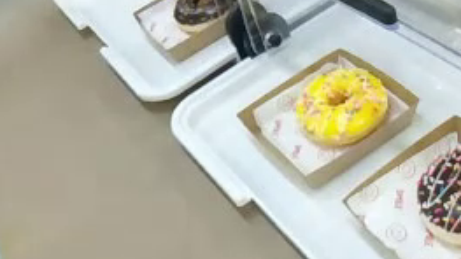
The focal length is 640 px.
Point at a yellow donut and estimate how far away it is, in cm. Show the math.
Pixel: (342, 104)
Opposite edges: (302, 126), (382, 86)
Apparent size = sqrt((382 - 302)**2 + (126 - 86)**2) = 89 px
Physical size ~ 9.0 cm
Distance = focal length * physical size / apparent size = 640 * 9.0 / 89 = 64.7 cm
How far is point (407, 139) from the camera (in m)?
0.587
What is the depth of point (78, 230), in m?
0.682
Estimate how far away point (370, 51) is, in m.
0.689
